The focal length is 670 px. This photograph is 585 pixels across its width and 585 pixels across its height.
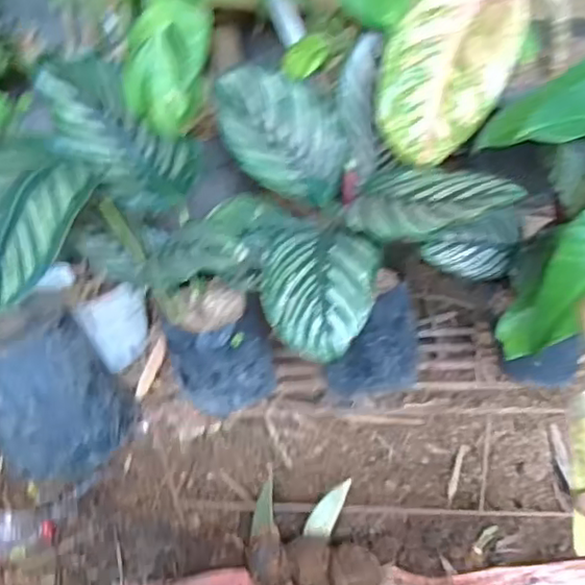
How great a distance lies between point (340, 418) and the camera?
139.3cm

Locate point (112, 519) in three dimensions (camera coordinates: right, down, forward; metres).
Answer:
(-0.349, 0.439, 1.218)

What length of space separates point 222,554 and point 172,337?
0.418m

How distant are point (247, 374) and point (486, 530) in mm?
477

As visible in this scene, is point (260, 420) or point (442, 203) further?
point (260, 420)

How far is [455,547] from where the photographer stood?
105.1 centimetres

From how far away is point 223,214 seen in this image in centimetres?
96.9

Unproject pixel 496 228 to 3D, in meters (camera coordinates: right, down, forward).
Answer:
(0.270, -0.079, 0.939)

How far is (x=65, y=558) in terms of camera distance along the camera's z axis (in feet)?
3.766

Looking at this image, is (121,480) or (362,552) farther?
(121,480)

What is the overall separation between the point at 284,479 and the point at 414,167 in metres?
0.710

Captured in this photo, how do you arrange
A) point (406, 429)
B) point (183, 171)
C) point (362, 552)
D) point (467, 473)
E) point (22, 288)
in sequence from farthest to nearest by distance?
1. point (406, 429)
2. point (467, 473)
3. point (362, 552)
4. point (183, 171)
5. point (22, 288)

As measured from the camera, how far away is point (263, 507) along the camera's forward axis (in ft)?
3.602

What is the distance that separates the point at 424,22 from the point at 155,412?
1.002 metres

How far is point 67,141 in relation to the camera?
81.6 cm

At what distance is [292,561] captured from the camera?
1.011m

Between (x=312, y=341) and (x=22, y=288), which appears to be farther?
(x=312, y=341)

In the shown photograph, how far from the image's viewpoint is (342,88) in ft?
2.904

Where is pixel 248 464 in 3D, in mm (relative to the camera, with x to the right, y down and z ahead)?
(-89, 349, 1313)

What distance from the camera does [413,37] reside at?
80.7cm

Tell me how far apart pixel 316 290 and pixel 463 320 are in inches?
41.00

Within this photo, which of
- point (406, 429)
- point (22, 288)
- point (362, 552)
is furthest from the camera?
point (406, 429)

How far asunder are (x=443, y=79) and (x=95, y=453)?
977 millimetres
